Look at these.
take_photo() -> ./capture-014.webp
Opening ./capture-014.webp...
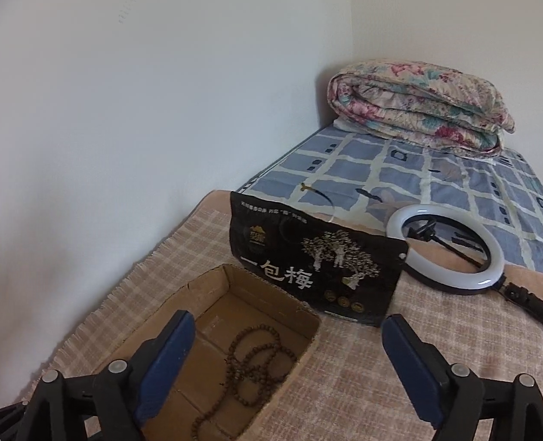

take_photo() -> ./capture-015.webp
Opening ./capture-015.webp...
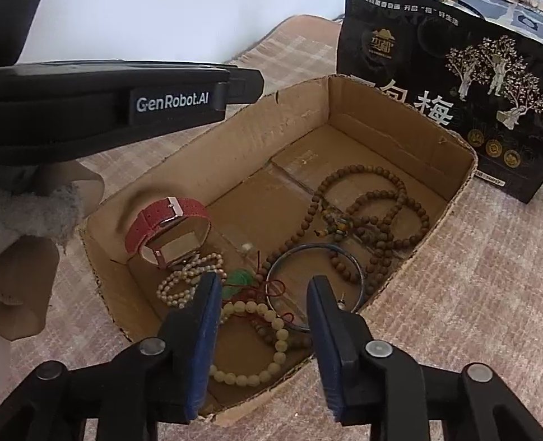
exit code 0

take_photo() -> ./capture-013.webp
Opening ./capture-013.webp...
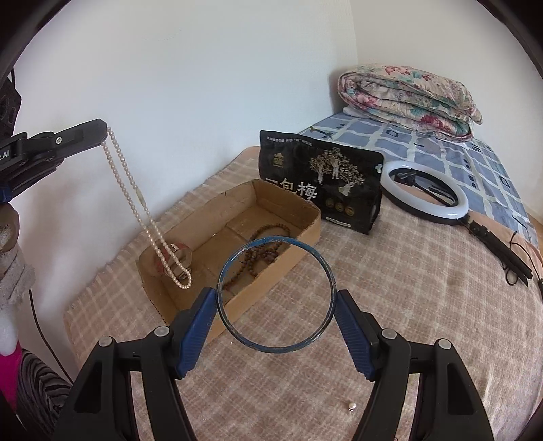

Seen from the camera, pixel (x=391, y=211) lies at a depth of 15 inches.
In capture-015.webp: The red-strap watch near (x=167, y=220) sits 9 inches from the camera.
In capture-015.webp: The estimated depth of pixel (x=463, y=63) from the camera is 9 inches.
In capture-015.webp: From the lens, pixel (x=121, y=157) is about 14 inches away.
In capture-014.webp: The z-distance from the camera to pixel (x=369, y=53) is 45 inches.
